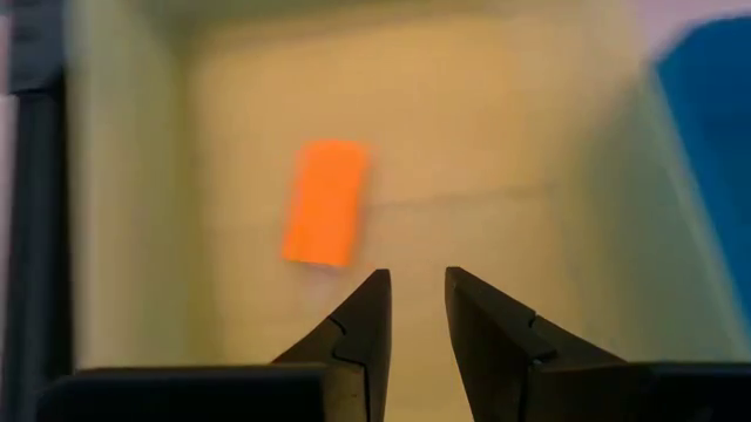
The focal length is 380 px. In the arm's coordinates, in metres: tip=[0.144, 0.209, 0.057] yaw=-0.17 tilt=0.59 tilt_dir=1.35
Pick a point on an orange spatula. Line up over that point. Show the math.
Orange spatula: at (324, 202)
Where the gripper would land: (396, 291)
Error right in the image ≈ -0.033 m
Error up in the image ≈ 0.039 m
Image right, in the arm's axes = (cos(yaw), sin(yaw)) = (cos(-0.17), sin(-0.17)) = (0.986, -0.169)
Image up, in the arm's axes = (-sin(yaw), cos(yaw)) = (0.169, 0.986)
Move = error right * image right + error up * image up = -0.033 * (0.986, -0.169) + 0.039 * (0.169, 0.986) = (-0.026, 0.044) m
Goal = tip + move = (0.144, 0.209) + (-0.026, 0.044) = (0.118, 0.253) m
Distance to move = sqrt((-0.026)^2 + 0.044^2) = 0.051 m
Lined up to begin with (within 0.02 m)? 0.051 >= 0.02, so no
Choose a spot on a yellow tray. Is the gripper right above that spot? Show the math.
Yellow tray: at (493, 141)
Where the gripper would land: (396, 291)
Error right in the image ≈ 0.048 m
Error up in the image ≈ 0.072 m
Image right, in the arm's axes = (cos(yaw), sin(yaw)) = (cos(-0.17), sin(-0.17)) = (0.986, -0.169)
Image up, in the arm's axes = (-sin(yaw), cos(yaw)) = (0.169, 0.986)
Move = error right * image right + error up * image up = 0.048 * (0.986, -0.169) + 0.072 * (0.169, 0.986) = (0.059, 0.063) m
Goal = tip + move = (0.144, 0.209) + (0.059, 0.063) = (0.203, 0.272) m
Distance to move = sqrt(0.059^2 + 0.063^2) = 0.086 m
Lined up (within 0.02 m)? 0.086 >= 0.02, so no
